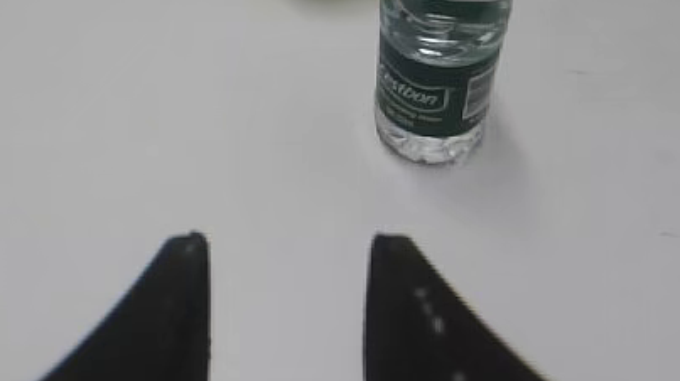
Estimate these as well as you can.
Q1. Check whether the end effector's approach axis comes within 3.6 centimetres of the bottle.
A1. No.

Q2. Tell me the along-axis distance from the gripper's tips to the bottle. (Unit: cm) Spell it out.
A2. Twenty-four centimetres.

